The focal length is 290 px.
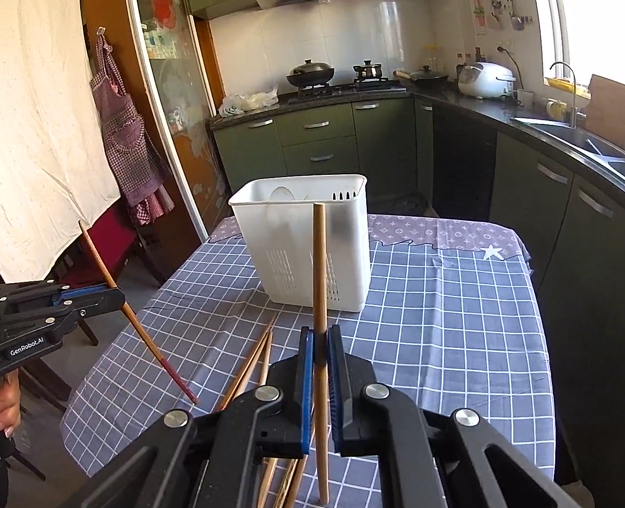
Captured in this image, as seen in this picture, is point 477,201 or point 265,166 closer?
point 477,201

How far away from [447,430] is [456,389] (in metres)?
0.229

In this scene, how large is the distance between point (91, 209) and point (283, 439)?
127.1 centimetres

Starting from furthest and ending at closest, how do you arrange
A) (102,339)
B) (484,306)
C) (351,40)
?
(351,40) → (102,339) → (484,306)

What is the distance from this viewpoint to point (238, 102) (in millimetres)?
1728

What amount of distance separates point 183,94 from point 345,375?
1704 millimetres

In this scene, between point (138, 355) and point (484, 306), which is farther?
point (138, 355)

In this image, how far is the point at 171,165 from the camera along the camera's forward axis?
117.5 cm

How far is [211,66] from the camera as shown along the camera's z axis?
1682mm

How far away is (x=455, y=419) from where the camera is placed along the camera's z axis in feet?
0.198

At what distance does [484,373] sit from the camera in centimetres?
24.6

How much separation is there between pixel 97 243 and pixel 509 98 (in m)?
2.217

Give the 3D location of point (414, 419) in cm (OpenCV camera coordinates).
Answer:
(2.5, 4.1, 6.1)

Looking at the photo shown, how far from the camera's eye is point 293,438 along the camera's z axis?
65mm

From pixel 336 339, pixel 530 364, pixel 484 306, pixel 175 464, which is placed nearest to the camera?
pixel 175 464

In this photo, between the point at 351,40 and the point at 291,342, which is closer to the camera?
the point at 291,342

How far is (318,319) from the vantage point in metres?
0.127

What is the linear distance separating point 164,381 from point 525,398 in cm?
41.9

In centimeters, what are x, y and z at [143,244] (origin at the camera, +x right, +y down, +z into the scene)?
(-101.3, -6.5, 152.9)

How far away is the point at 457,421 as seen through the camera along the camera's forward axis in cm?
5.9

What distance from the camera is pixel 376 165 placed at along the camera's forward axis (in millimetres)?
1831

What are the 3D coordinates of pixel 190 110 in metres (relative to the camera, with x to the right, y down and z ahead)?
(-0.686, -0.811, 1.392)

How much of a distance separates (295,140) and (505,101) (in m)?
1.282
